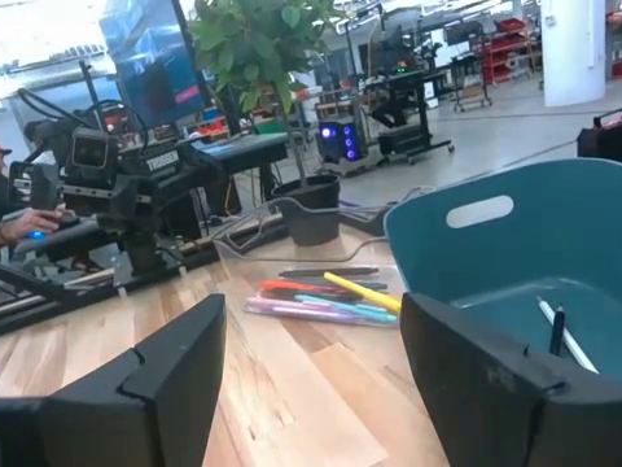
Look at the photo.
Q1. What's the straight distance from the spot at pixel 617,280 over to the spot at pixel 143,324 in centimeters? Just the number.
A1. 53.5

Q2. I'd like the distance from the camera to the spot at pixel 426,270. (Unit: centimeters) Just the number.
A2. 39.3

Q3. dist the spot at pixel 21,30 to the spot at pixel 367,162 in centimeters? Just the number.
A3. 409.3

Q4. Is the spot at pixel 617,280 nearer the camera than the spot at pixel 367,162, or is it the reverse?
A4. spot at pixel 617,280

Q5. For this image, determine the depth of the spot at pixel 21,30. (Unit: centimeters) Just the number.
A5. 404.8

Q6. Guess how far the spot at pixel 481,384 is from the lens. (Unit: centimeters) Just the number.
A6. 7.5

